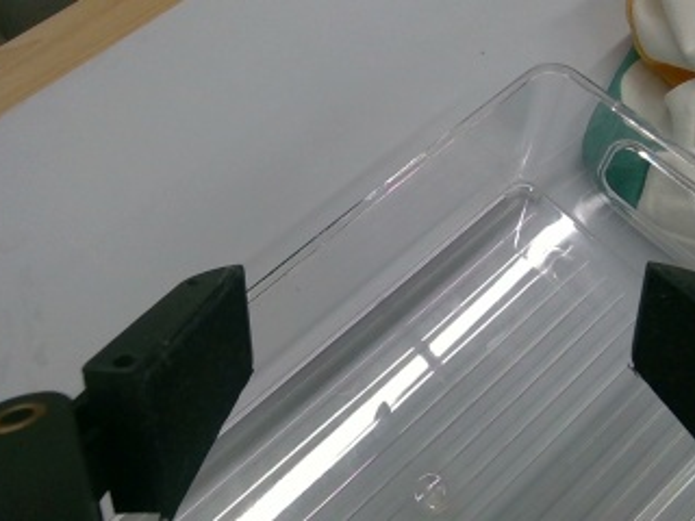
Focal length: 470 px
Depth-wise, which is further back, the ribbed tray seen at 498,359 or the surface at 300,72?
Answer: That's the surface at 300,72.
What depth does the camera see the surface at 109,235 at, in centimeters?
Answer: Depth: 25.8 cm.
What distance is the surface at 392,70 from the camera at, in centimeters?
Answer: 26.8 cm, roughly.
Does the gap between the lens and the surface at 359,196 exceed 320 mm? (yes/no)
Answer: no
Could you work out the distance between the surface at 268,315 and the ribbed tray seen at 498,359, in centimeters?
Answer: Approximately 10.5 cm.
